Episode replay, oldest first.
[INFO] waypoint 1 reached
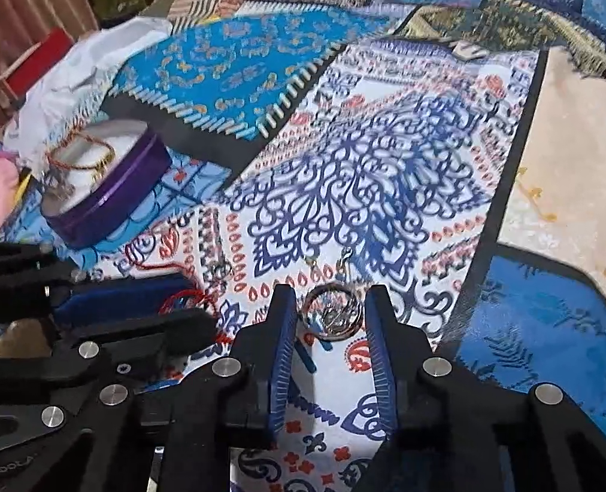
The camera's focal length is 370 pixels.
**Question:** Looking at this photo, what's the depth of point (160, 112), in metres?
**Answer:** 0.285

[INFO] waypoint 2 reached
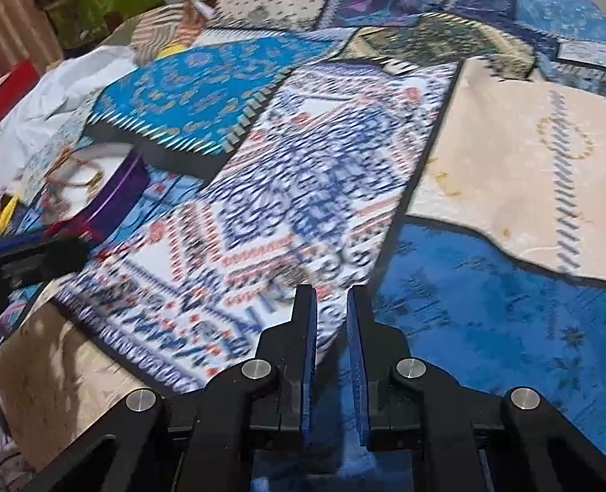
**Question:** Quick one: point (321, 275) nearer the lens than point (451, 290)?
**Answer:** no

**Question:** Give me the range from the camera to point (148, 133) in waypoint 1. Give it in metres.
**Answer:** 0.228

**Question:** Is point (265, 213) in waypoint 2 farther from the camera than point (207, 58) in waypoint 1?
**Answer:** no

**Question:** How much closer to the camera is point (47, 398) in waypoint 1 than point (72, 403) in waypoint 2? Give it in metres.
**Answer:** 0.059

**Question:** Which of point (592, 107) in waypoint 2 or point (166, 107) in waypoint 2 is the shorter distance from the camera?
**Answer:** point (592, 107) in waypoint 2

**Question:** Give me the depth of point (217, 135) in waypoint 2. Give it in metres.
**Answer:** 0.313

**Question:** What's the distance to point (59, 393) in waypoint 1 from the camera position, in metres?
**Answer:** 0.090

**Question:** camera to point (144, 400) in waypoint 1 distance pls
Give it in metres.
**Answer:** 0.071

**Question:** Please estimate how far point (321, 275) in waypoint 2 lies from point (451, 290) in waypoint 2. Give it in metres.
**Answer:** 0.062

